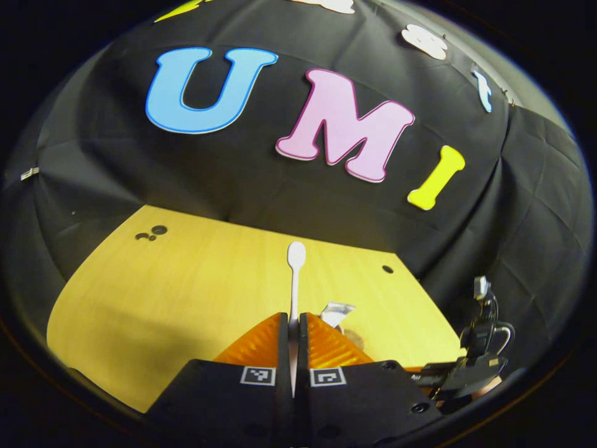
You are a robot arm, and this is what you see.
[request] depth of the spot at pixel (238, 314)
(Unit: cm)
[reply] Around 36.5 cm.
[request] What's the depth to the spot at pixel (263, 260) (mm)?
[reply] Around 552 mm.
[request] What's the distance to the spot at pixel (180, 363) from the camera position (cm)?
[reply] Around 21.4 cm.
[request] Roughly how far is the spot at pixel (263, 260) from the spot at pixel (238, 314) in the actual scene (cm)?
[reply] Around 21.3 cm.
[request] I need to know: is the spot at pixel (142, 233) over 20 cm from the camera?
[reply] Yes.
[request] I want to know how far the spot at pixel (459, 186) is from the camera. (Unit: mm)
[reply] Around 588 mm.
